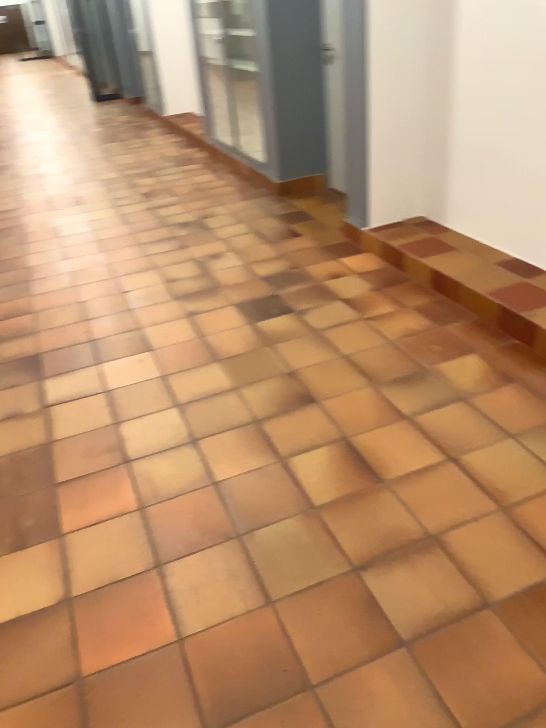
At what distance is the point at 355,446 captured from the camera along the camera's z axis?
2.12m

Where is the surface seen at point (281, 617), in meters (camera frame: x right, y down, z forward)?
(0.03, 0.67, 1.56)

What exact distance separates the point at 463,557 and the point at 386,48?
2.70m

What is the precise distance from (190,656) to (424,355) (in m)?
1.57

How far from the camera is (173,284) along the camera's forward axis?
3.50 metres

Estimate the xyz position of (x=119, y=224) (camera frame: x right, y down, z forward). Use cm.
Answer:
(-115, -99, 457)

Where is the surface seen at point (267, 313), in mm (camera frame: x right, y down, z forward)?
(-22, -219, 3068)

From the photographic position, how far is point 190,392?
8.22 feet

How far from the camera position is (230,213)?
14.9ft

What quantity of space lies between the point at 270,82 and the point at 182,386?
2866 mm

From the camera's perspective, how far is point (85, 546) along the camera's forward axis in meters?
1.83

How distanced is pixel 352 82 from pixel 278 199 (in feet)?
4.42

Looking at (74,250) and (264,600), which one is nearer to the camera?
(264,600)

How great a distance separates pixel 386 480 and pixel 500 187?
1839mm

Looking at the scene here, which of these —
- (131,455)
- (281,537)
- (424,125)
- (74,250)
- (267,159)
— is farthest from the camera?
(267,159)

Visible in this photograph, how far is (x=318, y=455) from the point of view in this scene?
6.89 ft

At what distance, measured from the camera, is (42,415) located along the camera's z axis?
2449 millimetres

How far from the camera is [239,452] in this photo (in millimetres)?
2148

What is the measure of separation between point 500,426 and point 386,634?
93 cm

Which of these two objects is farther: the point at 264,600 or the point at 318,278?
the point at 318,278

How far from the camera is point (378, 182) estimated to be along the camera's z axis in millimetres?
3535

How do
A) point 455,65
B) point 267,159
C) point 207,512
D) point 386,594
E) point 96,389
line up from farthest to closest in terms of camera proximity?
point 267,159 → point 455,65 → point 96,389 → point 207,512 → point 386,594

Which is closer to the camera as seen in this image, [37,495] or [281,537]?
[281,537]
